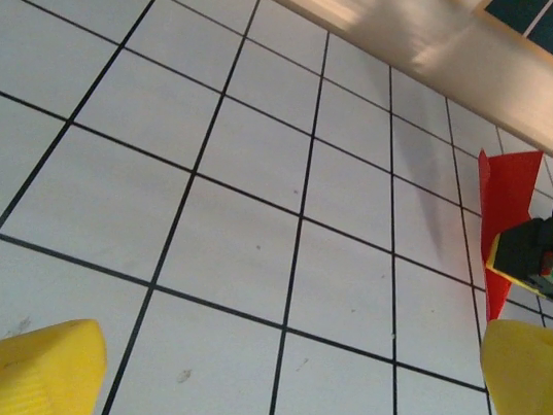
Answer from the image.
The forward offset of the red paper at (507, 176) from the gripper's fingertips along the gripper's axis is 323 millimetres.
With the gripper as reference, the red paper at (507, 176) sits to the right.
